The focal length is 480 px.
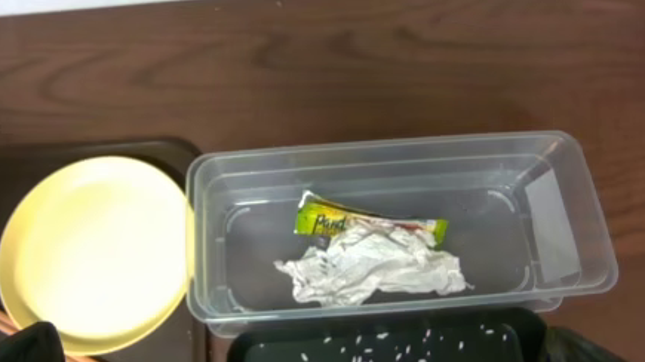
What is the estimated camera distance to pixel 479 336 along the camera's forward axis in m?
0.438

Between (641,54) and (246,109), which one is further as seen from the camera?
(641,54)

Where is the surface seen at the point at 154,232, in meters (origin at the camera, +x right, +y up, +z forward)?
(-0.163, -0.050, 0.458)

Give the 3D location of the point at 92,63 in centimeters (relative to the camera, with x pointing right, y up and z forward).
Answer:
(-26.1, 13.4, 53.1)

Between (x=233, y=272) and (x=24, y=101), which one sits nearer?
(x=233, y=272)

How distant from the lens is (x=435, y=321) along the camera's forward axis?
1.446 ft

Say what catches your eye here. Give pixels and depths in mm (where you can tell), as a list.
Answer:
- yellow-green wrapper [334,217]: 453 mm
- clear tub [536,223]
- crumpled white paper [372,272]: 430 mm

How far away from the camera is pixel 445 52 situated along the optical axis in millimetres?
558

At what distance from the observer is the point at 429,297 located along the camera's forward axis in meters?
0.442

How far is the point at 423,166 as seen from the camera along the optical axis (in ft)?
1.458

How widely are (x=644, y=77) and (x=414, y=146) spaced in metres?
0.335

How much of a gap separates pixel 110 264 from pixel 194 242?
0.144 meters

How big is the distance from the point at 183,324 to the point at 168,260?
0.061 meters

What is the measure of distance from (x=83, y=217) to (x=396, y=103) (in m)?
0.344

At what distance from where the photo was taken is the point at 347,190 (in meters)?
0.466

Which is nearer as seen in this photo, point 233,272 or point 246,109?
point 233,272

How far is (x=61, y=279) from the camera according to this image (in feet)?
1.434

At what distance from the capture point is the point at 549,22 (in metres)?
0.581
